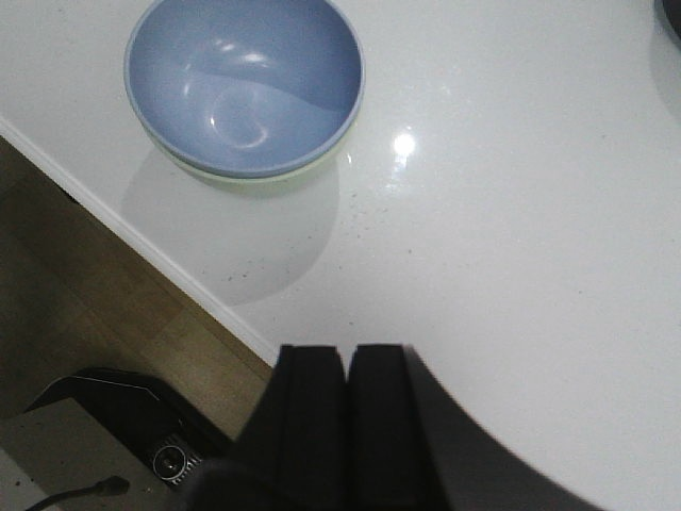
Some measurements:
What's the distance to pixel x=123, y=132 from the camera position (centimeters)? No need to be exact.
36 cm
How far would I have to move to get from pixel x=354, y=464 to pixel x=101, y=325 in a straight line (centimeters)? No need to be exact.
122 cm
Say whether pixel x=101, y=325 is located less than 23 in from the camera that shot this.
no
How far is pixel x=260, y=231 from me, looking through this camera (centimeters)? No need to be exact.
34 cm
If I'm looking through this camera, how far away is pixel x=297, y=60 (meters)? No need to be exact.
0.35 m
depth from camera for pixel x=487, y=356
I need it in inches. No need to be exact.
13 in
